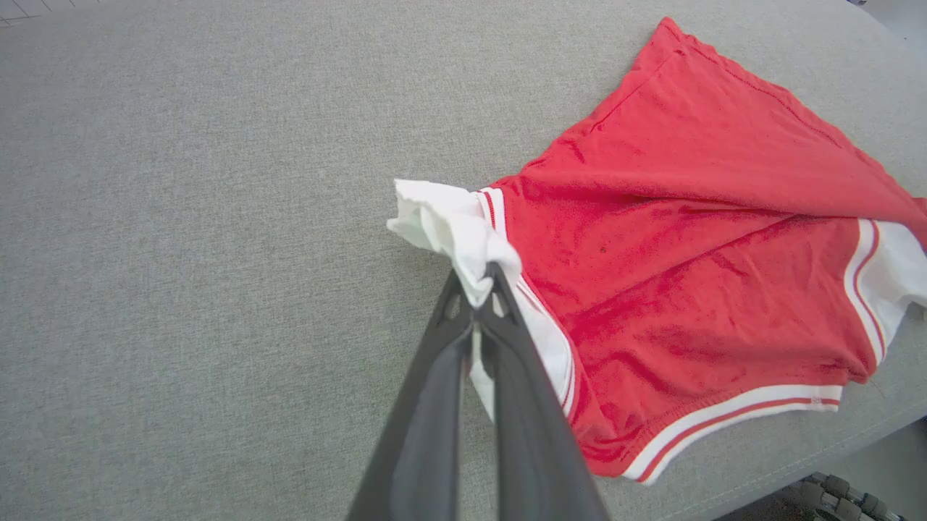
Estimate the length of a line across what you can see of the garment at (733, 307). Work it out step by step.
Physical span ≈ 24.7 cm
Edges: (575, 125), (822, 410)
Span in the image = √((822 − 575)² + (410 − 125)²) = 377 px
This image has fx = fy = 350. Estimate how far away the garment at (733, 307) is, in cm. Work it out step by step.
Depth = focal length × physical span ÷ span in the image = 350 × 24.7 ÷ 377 = 22.9 cm
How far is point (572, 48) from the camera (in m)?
0.30
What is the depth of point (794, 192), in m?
0.24
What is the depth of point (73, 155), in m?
0.22
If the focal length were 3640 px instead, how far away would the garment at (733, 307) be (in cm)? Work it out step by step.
Depth = focal length × physical span ÷ span in the image = 3640 × 24.7 ÷ 377 = 238.5 cm
